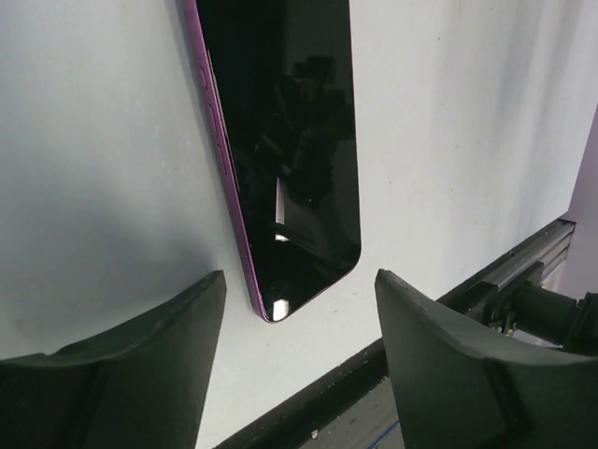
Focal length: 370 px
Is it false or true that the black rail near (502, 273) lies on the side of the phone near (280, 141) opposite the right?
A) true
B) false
B
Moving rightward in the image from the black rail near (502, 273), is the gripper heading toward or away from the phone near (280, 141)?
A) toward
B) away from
B
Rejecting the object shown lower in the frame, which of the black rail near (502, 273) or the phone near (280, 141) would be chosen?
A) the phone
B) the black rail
A
